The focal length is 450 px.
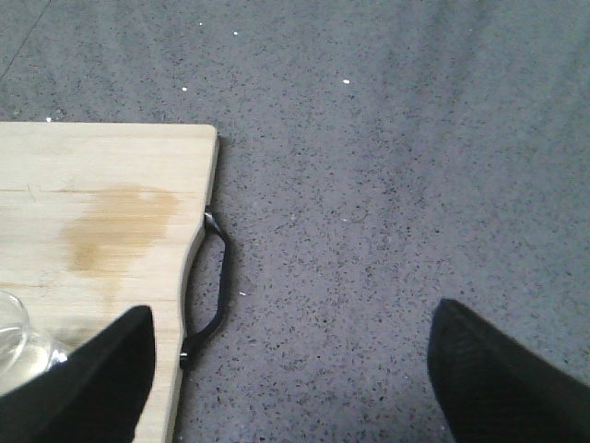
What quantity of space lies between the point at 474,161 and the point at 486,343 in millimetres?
309

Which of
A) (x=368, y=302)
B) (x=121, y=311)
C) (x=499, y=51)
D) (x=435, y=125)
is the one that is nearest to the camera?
(x=121, y=311)

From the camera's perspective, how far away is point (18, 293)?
0.917ft

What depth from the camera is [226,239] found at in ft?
1.03

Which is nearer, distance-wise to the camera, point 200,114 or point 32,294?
point 32,294

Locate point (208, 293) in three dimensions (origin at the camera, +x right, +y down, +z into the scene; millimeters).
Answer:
(-59, 54, 299)

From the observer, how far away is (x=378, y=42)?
0.48 m

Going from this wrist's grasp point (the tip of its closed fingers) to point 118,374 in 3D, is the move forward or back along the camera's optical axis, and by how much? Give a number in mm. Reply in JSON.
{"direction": "back", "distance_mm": 32}

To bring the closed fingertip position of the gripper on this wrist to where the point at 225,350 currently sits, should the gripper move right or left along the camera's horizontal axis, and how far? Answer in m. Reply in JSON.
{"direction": "left", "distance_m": 0.045}

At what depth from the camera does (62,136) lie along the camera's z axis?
36.1cm

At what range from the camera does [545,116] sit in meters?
0.41

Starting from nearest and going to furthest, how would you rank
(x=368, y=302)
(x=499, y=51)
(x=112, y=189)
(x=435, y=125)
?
1. (x=368, y=302)
2. (x=112, y=189)
3. (x=435, y=125)
4. (x=499, y=51)

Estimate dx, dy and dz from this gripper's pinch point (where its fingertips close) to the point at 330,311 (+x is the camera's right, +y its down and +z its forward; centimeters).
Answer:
(2.0, 3.3, 17.6)

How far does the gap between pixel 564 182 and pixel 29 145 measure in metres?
0.42

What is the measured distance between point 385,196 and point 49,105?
0.31 meters

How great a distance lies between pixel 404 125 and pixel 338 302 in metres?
0.18

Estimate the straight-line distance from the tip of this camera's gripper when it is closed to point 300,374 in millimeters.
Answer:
164

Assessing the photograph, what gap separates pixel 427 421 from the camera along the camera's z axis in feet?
0.83

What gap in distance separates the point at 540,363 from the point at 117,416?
0.260 ft

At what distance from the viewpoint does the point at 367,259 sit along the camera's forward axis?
0.32 m

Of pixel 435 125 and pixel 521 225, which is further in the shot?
pixel 435 125

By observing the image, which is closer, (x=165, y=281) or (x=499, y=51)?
(x=165, y=281)

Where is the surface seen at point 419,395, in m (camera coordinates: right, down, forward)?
(0.070, 0.106, 0.263)

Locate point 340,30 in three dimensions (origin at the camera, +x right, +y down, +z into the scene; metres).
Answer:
(0.046, -0.195, 0.489)

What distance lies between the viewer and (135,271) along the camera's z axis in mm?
289

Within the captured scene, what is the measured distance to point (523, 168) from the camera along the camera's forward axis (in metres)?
0.37
